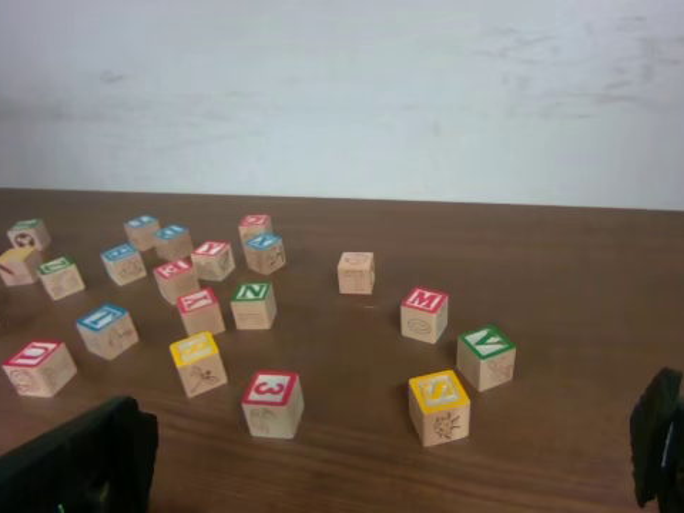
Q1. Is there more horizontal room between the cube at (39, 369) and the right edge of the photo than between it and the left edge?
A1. Yes

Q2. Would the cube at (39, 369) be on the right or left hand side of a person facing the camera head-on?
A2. Right

